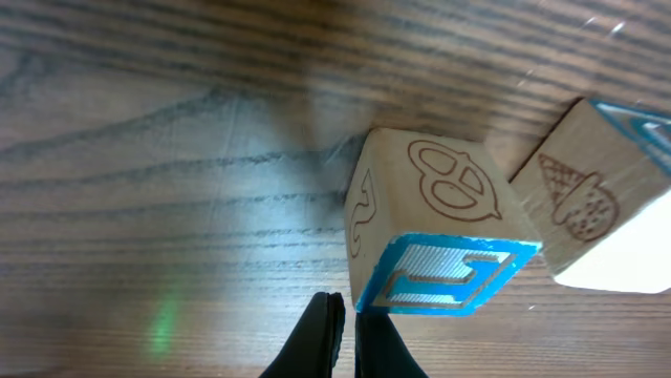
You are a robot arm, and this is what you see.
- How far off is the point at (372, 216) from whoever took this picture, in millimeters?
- ~71 millimeters
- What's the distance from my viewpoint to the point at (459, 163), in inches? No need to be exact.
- ~3 inches
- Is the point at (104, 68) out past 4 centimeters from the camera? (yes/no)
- yes
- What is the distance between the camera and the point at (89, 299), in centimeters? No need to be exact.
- ~13 centimeters
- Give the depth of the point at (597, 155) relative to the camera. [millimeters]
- ~69 millimeters
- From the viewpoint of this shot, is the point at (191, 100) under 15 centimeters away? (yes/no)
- yes
